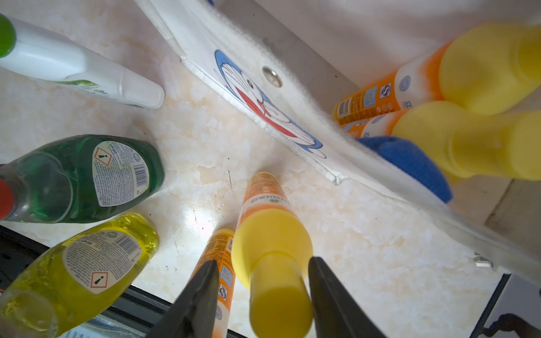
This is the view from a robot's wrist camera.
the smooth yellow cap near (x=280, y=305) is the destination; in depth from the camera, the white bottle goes closer
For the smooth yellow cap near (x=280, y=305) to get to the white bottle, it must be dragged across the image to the left.
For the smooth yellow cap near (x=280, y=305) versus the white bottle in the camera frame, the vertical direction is down.
